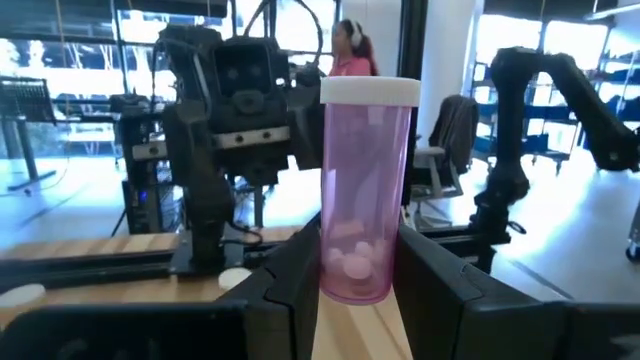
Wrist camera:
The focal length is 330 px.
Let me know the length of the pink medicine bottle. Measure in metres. 0.07 m
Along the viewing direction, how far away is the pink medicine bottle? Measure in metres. 0.09 m
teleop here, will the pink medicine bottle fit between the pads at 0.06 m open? yes
